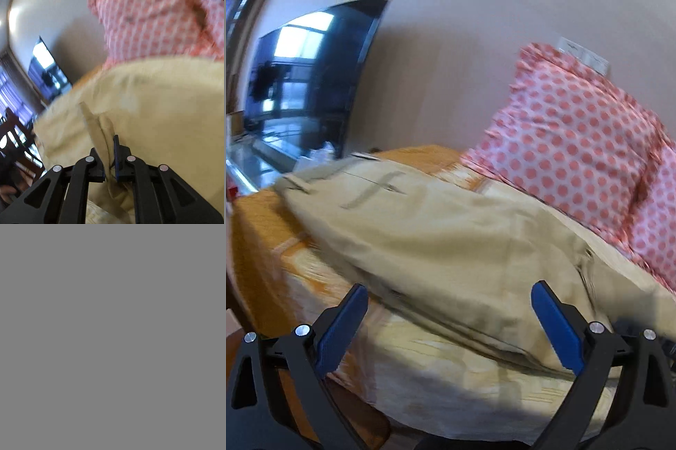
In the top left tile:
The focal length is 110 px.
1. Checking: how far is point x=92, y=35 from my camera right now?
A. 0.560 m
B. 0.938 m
A
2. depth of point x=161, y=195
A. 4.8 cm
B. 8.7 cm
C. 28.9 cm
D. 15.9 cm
A
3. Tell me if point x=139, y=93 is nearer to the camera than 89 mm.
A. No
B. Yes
A
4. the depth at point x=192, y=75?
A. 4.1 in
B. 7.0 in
B
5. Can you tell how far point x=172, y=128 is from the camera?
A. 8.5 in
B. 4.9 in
B
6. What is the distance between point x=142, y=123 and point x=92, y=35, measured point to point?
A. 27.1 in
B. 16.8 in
A
